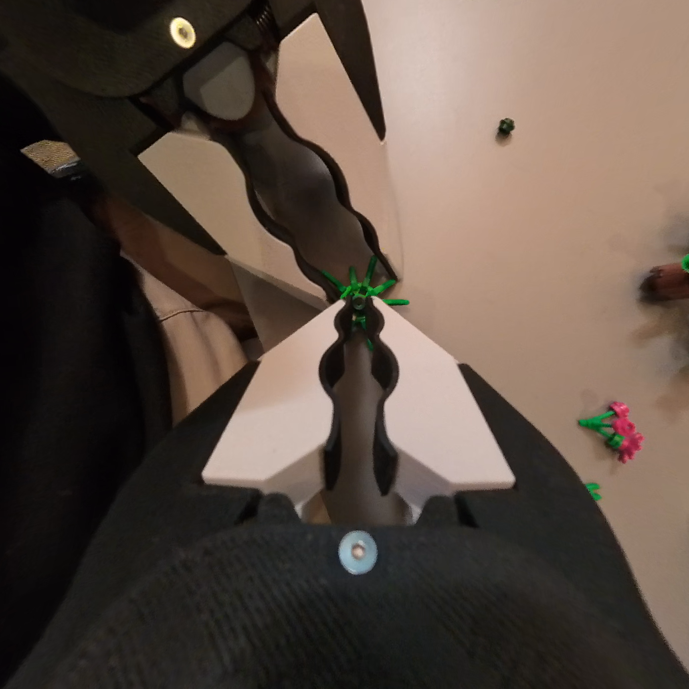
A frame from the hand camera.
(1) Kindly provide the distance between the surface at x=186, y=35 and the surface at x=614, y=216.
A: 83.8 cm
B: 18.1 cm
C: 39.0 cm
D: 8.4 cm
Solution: B
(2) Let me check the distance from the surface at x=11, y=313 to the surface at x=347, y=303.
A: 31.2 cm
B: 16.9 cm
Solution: B
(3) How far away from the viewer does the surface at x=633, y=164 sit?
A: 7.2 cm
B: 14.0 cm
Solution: B
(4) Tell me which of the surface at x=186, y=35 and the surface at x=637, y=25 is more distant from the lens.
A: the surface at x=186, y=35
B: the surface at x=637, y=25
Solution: B
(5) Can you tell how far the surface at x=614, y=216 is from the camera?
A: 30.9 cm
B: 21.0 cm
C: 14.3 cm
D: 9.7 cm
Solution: C
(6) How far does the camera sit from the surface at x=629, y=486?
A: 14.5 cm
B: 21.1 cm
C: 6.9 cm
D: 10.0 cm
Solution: A
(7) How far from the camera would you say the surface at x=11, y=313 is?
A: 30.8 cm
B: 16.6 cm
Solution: B
